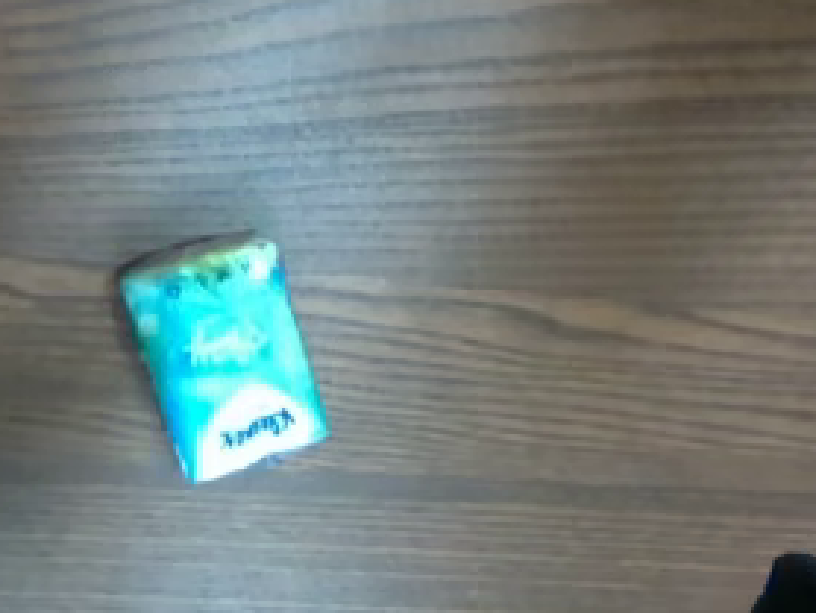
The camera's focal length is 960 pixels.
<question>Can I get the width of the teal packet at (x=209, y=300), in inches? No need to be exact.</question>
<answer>I'd estimate 2 in.</answer>
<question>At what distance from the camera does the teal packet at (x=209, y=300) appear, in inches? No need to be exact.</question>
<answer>It's 12 in away.</answer>
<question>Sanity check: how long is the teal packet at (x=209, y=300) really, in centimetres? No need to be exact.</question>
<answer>Best guess, 8 cm.</answer>
